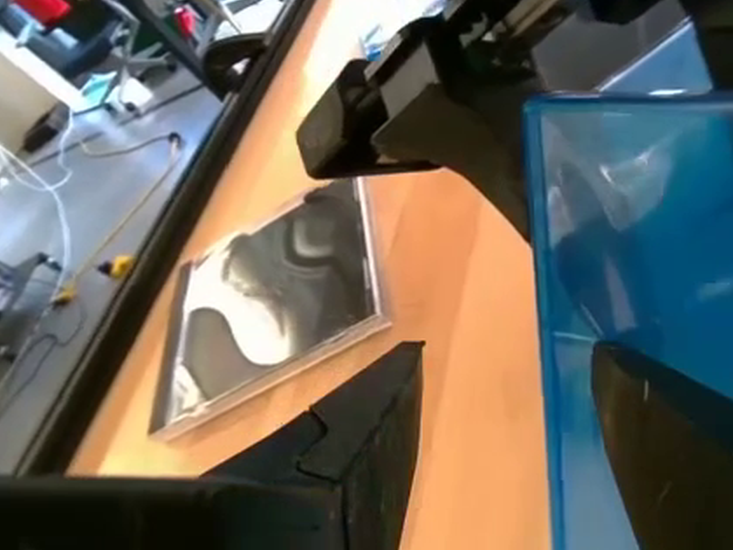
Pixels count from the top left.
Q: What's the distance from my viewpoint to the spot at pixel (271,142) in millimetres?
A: About 439mm
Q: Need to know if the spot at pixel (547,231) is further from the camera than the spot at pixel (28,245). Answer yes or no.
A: No
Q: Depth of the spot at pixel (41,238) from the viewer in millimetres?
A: About 3624mm
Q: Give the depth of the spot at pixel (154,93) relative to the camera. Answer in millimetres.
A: About 4018mm
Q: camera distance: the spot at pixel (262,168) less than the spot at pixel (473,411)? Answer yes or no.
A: No
